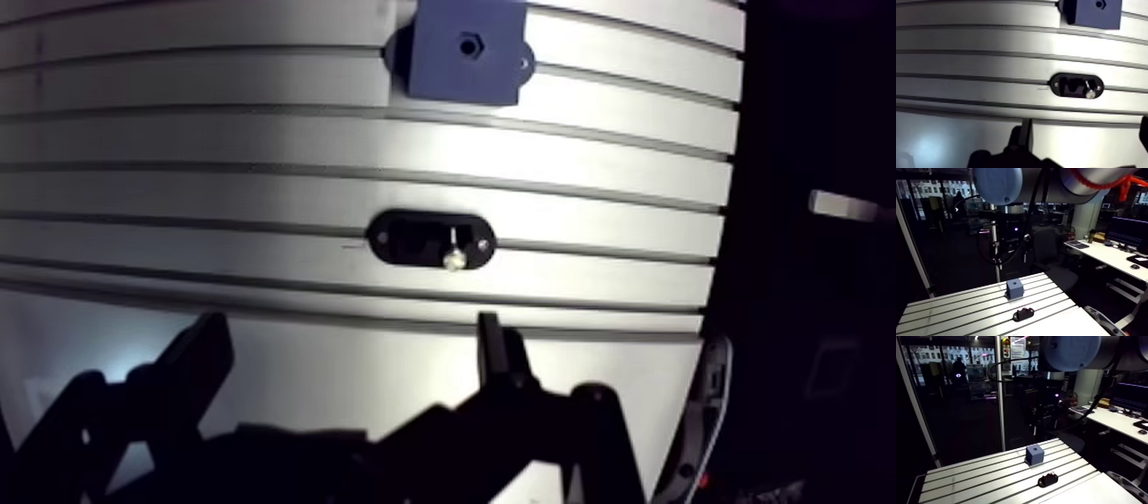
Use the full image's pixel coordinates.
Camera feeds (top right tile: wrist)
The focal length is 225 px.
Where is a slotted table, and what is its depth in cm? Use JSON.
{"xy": [965, 43], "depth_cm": 39.6}
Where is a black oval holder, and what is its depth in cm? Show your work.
Location: (1062, 84)
Endpoints: (1048, 83), (1104, 87)
Span in the image = sqrt((1104 - 1048)^2 + (87 - 83)^2) = 56 px
Actual span: about 10.9 cm
Distance = focal length * actual span / span in the image = 225 * 10.9 / 56 = 43.8 cm
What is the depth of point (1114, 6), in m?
0.324
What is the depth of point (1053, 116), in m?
0.446
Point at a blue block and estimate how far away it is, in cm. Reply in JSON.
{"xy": [1091, 15], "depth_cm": 32.7}
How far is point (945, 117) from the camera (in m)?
0.421
